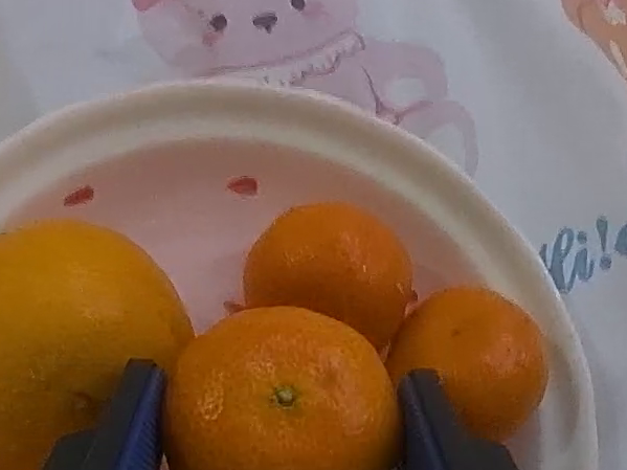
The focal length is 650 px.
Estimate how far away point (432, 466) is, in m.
0.089
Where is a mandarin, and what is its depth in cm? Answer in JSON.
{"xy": [280, 423], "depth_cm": 10.0}
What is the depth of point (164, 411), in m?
0.108
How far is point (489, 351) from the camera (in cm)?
15.0
